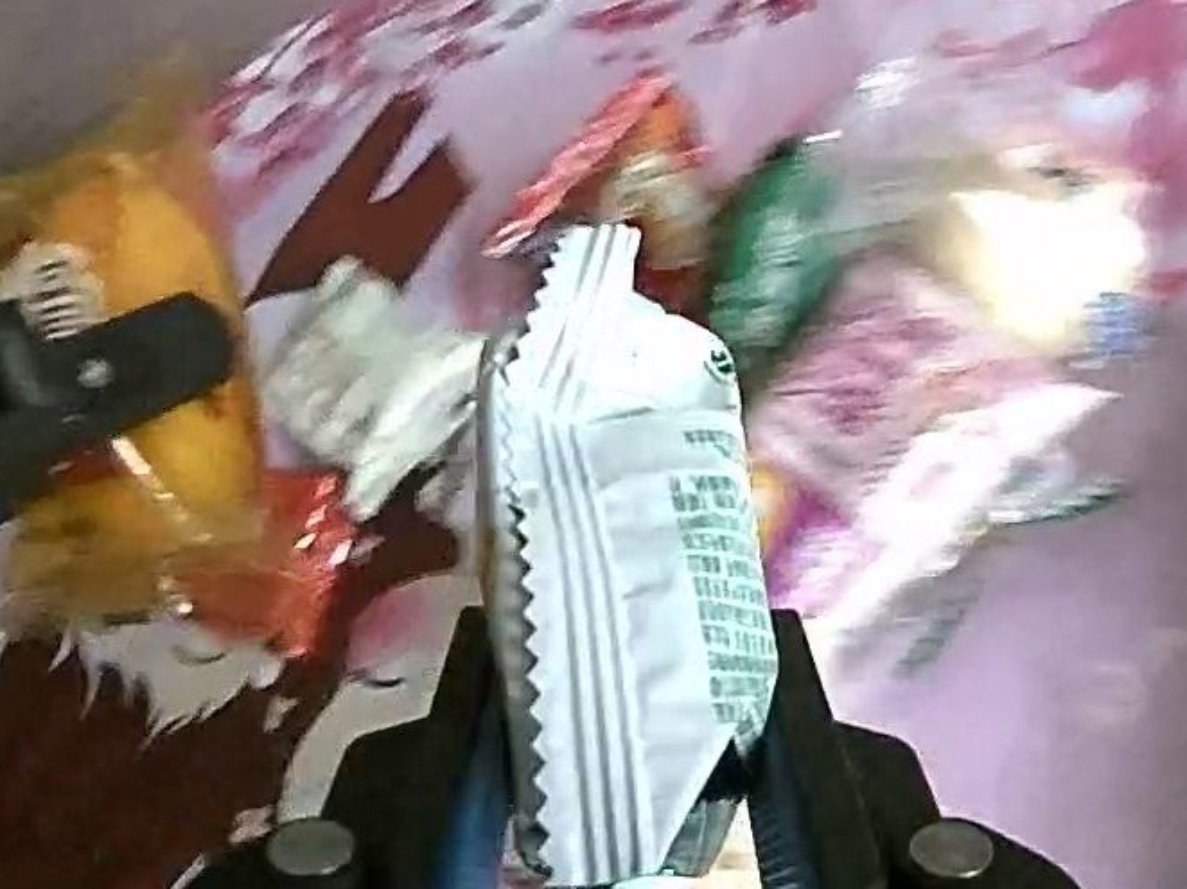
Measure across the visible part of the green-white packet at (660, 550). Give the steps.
True span ≈ 2.7 cm
Opposite edges: (484, 573), (757, 539)
Span in the image = √((757 − 484)² + (573 − 539)²) = 275 px
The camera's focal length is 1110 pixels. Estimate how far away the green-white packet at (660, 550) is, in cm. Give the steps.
Depth = focal length × true span / span in the image = 1110 × 2.7 / 275 = 10.9 cm
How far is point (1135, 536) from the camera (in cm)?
22.0
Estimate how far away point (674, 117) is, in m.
0.327
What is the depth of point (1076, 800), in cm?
19.4
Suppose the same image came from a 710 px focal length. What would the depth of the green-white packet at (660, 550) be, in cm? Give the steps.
Depth = focal length × true span / span in the image = 710 × 2.7 / 275 = 7.0 cm
